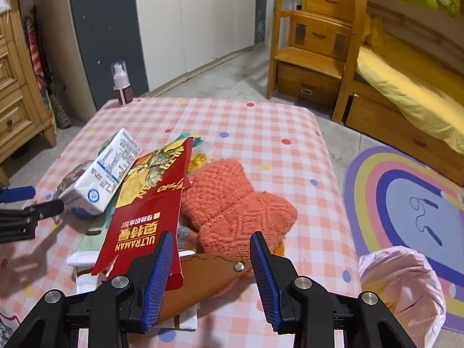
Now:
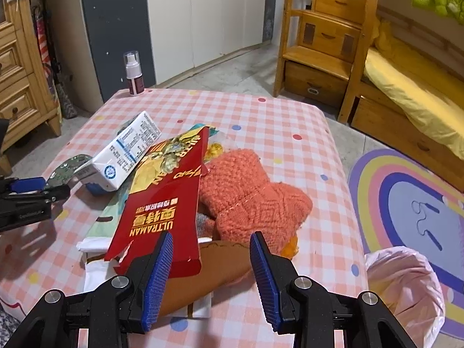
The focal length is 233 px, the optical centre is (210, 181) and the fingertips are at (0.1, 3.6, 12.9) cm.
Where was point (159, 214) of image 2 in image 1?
[142, 229]
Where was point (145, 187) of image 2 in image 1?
[130, 202]
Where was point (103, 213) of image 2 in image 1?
[92, 227]
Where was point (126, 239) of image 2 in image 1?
[112, 253]
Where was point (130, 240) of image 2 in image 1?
[115, 254]
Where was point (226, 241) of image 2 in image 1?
[208, 254]
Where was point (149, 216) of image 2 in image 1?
[133, 231]
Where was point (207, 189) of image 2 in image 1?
[189, 202]
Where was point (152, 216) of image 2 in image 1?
[136, 230]
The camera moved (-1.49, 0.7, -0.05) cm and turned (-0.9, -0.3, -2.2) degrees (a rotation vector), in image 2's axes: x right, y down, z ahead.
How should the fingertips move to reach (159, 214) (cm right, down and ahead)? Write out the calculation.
Match in image 1: (142, 229)
Lens distortion: too large to triangulate
Estimated depth ≈ 18.5 cm
Right of the camera ≈ -4.2 cm
Down from the camera ≈ 2.7 cm
From the fingertips = (right, down, depth) - fingertips = (-4.2, 2.7, 18.5) - (0.1, 3.6, 12.9) = (-4.3, -0.9, 5.6) cm
Between the fingers? no
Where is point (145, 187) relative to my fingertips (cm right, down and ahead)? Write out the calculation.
Match in image 1: (130, 202)
Lens distortion: too large to triangulate
Estimated depth ≈ 22.2 cm
Right of the camera ≈ -6.4 cm
Down from the camera ≈ 0.6 cm
From the fingertips = (right, down, depth) - fingertips = (-6.4, 0.6, 22.2) - (0.1, 3.6, 12.9) = (-6.5, -3.0, 9.3) cm
Between the fingers? no
